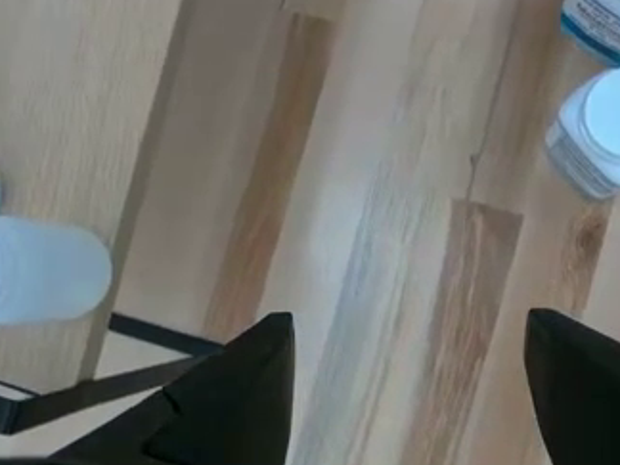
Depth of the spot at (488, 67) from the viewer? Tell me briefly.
The distance between the lens and the spot at (488, 67) is 34.6 cm.
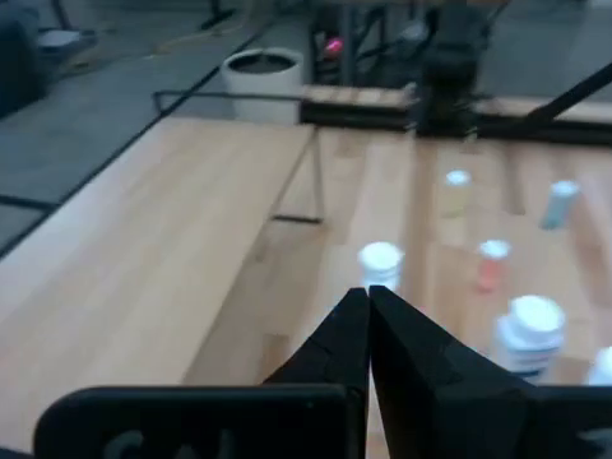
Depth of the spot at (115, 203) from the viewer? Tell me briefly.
The distance between the lens and the spot at (115, 203) is 39.0 cm.
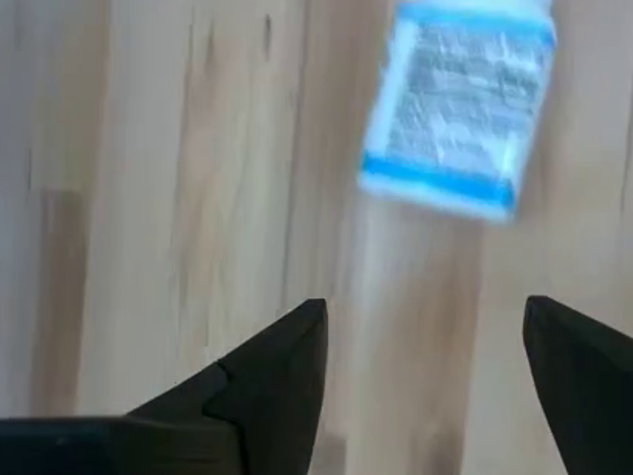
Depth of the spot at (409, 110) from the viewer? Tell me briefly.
The distance between the lens and the spot at (409, 110) is 14.3 cm.
